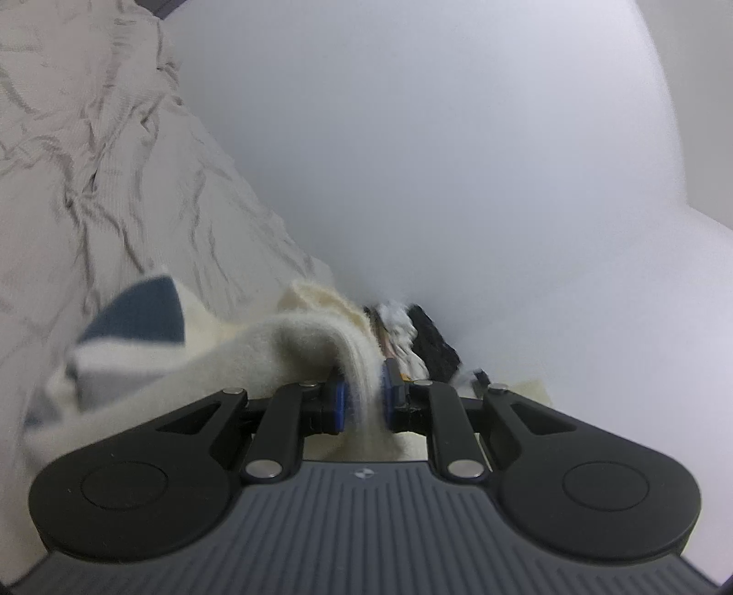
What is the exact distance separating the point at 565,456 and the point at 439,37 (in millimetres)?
1426

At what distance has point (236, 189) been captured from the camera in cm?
81.8

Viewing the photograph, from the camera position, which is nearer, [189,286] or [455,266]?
[189,286]

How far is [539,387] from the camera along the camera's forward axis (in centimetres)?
123.4

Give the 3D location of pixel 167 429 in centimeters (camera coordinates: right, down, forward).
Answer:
(-5.1, 3.6, 7.2)

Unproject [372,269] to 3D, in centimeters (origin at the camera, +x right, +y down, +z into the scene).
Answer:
(3.0, -9.5, 151.8)

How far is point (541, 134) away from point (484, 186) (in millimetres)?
358

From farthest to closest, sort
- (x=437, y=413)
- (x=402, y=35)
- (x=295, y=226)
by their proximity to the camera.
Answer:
(x=295, y=226)
(x=402, y=35)
(x=437, y=413)

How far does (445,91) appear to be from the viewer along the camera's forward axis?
1.147 metres

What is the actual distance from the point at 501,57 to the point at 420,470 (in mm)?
1490

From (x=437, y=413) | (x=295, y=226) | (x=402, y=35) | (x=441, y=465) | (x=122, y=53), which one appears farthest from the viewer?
(x=295, y=226)

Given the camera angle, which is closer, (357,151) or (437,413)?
(437,413)

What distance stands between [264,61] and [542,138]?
3.872ft

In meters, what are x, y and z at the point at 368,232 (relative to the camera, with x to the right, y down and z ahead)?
(0.011, -0.245, 1.434)

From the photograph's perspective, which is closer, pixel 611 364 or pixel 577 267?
pixel 611 364

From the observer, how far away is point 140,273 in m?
0.396

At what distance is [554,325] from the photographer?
57.79 inches

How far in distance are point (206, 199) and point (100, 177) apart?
290 millimetres

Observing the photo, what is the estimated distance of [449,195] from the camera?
4.459 feet

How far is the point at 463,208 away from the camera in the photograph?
1388 millimetres

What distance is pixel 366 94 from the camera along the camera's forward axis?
3.798ft

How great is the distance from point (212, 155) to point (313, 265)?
1.470 feet

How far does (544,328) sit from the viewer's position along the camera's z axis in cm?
149.5
